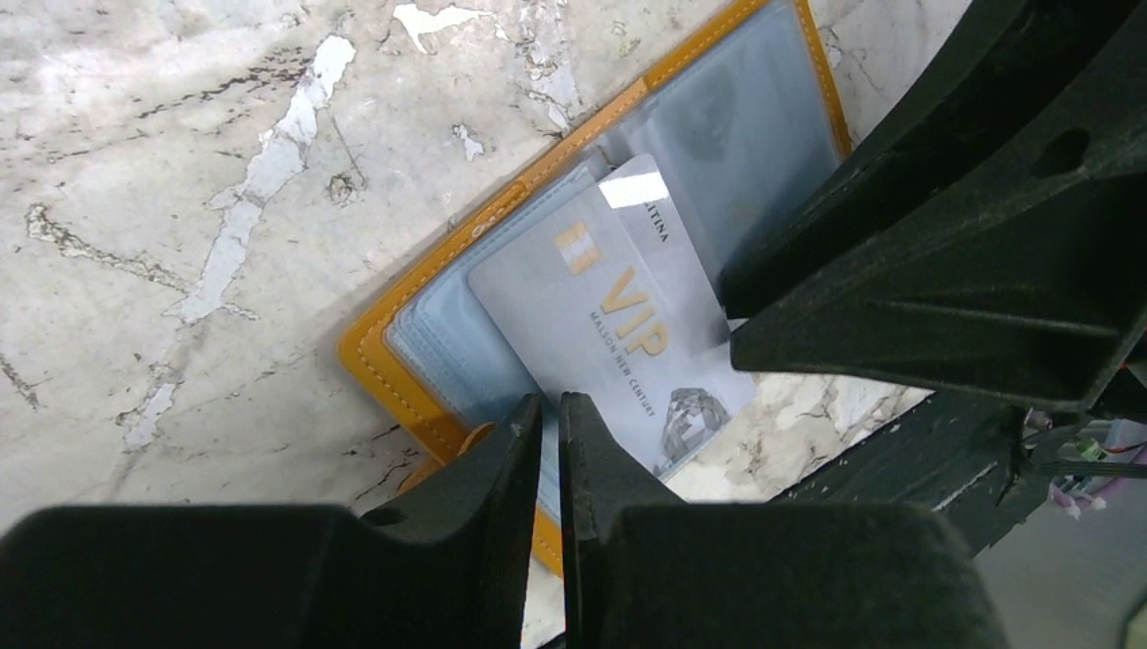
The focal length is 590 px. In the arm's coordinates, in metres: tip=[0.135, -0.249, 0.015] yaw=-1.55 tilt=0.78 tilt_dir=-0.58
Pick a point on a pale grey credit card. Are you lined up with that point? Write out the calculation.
Pale grey credit card: at (610, 341)
Where the gripper would land, going straight down: (532, 392)
Gap right in the image ~ 0.017 m
Gap up in the image ~ 0.015 m
Image right, in the arm's axes = (cos(yaw), sin(yaw)) = (cos(-1.55), sin(-1.55)) = (0.021, -1.000)
Image up, in the arm's axes = (-sin(yaw), cos(yaw)) = (1.000, 0.021)
Move = gap right * image right + gap up * image up = 0.017 * (0.021, -1.000) + 0.015 * (1.000, 0.021) = (0.015, -0.017) m
Target = tip + move = (0.135, -0.249) + (0.015, -0.017) = (0.150, -0.266) m
Distance to move = sqrt(0.015**2 + (-0.017)**2) = 0.023 m
Lined up (within 0.02 m)? 0.023 >= 0.02, so no
